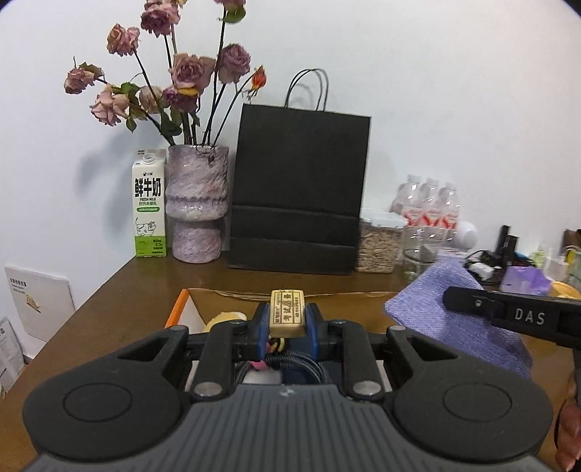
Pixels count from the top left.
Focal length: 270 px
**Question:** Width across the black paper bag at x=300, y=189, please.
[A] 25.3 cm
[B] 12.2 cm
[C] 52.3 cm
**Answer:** [A] 25.3 cm

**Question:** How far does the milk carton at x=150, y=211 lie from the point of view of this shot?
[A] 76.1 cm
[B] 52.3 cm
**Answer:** [B] 52.3 cm

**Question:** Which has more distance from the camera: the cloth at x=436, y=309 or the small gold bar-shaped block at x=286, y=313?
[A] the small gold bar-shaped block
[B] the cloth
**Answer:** [B] the cloth

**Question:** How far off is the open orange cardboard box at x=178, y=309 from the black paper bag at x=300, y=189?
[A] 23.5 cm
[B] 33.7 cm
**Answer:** [B] 33.7 cm

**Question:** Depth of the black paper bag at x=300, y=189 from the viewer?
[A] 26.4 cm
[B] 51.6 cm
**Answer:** [B] 51.6 cm

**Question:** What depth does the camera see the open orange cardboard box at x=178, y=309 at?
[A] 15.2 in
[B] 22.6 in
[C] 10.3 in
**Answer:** [C] 10.3 in

